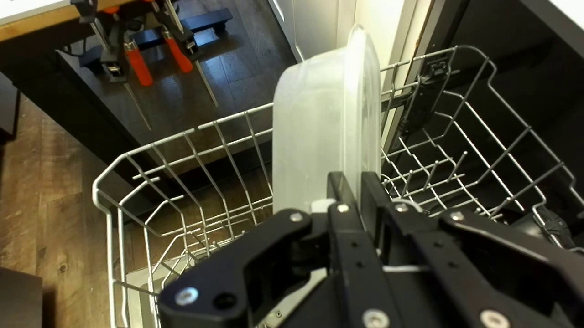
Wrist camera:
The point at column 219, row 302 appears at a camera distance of 0.09 m.
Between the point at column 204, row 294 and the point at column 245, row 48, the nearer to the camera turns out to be the point at column 204, row 294.
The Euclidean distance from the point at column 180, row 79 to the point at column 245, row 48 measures 0.35 m.
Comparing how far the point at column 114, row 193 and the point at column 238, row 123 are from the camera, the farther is the point at column 238, row 123.
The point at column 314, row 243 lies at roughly 0.12 m from the camera.
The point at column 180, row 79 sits 1.59 m from the camera.
